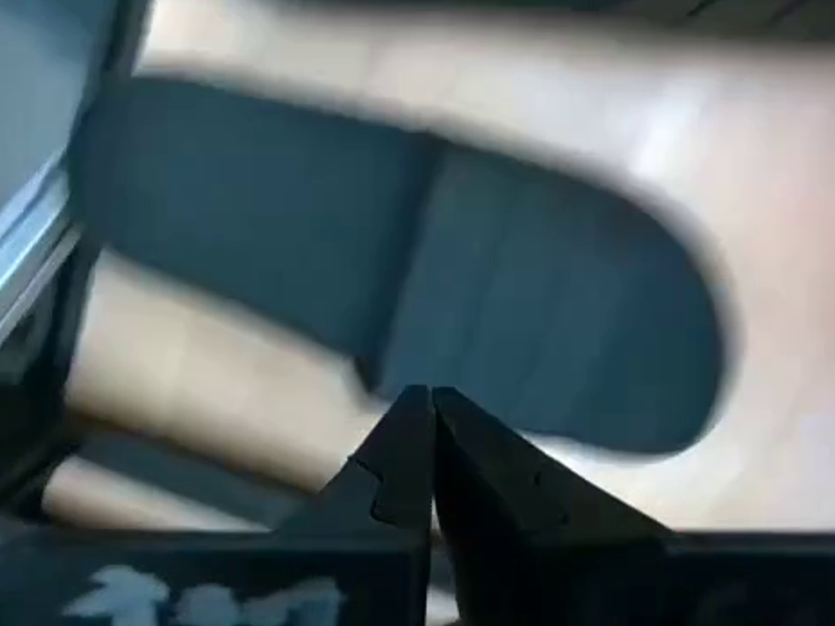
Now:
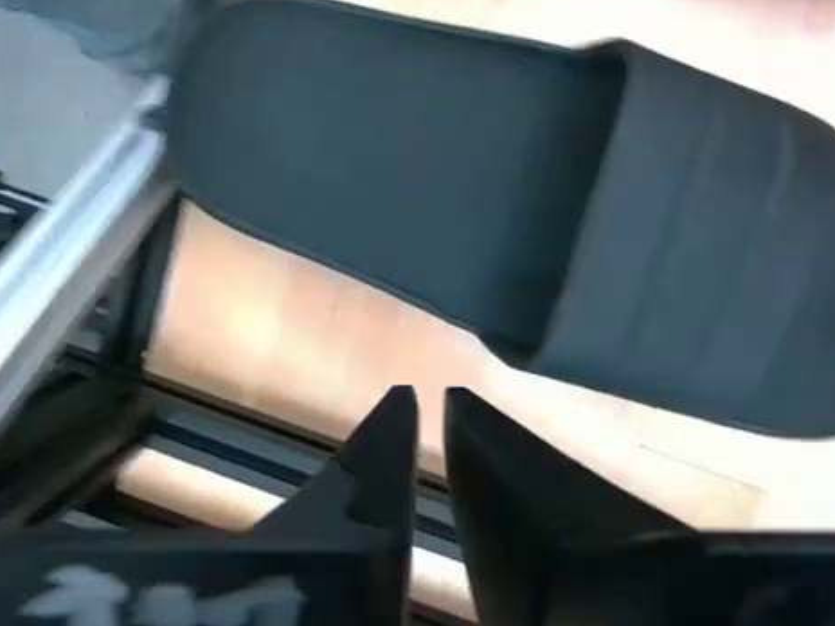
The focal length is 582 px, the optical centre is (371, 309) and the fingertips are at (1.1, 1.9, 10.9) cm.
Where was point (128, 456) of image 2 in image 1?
[48, 476]
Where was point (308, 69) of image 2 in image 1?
[194, 139]
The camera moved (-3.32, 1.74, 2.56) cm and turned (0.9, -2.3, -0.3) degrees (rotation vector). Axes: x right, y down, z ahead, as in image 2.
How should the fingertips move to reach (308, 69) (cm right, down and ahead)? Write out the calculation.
Match in image 1: (194, 139)
Lens distortion: small
Corrected for the turn = (194, 139) rotated by (-0.9, 2.3, 0.3) degrees = (221, 150)
Disparity in x = 221 - 308 = -87 px
Pixels from centre = 221 - 371 = -150 px
Depth = (focal length * move right - pixels from centre * move ahead) / disparity = (582 * (-3.32) - (-150) * 2.56) / (-87) = (-1932.24 - (-384)) / (-87) = -1548.24 / (-87) = 17.8 cm
Right of the camera = (x - centre x) * depth / focal length = (308 - 371) * 17.8 / 582 = -1.9 cm
Down from the camera = (y - centre y) * depth / focal length = (69 - 309) * 17.8 / 582 = -7.3 cm
From the fingertips = (right, down, depth) - fingertips = (-1.9, -7.3, 17.8) - (1.1, 1.9, 10.9) = (-3.0, -9.2, 6.9) cm
Between the fingers? no
